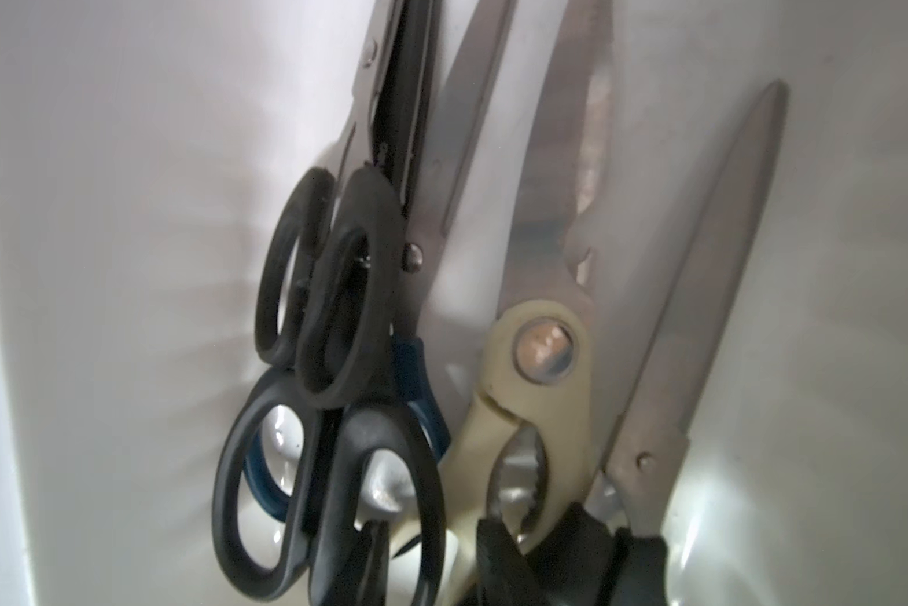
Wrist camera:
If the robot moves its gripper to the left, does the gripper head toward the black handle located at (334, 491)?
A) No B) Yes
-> B
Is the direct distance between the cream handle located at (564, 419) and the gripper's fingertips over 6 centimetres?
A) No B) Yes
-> A
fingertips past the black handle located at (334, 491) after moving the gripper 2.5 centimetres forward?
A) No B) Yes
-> B
